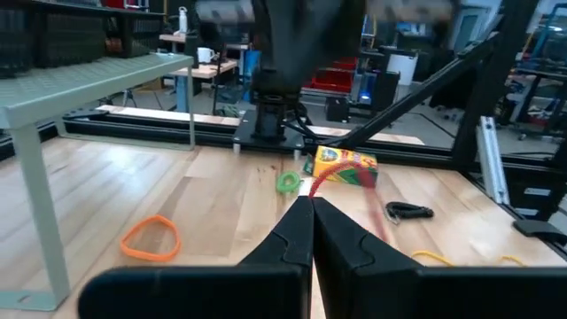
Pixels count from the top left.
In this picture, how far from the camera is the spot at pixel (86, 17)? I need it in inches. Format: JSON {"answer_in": 11.0}
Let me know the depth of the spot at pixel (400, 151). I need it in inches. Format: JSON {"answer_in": 21.9}
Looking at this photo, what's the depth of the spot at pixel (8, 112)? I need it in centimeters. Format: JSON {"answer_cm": 15.2}
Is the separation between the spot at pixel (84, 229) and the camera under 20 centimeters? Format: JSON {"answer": false}
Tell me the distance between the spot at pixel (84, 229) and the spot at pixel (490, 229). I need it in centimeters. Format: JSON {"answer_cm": 47.8}
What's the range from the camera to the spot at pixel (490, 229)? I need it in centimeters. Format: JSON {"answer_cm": 36.8}
